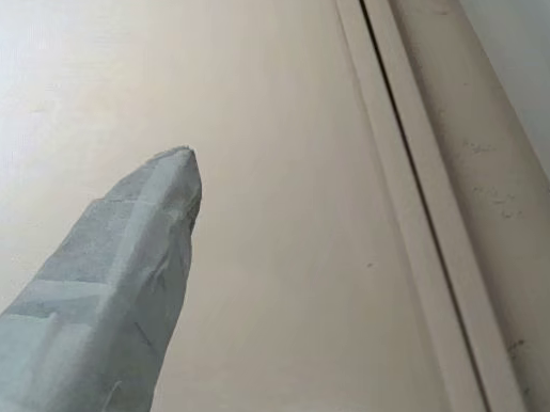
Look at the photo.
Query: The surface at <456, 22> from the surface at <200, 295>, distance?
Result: Around 25.9 cm.
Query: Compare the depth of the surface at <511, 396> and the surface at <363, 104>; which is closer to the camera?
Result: That would be the surface at <511, 396>.
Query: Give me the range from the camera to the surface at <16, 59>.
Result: Close to 59.1 cm.
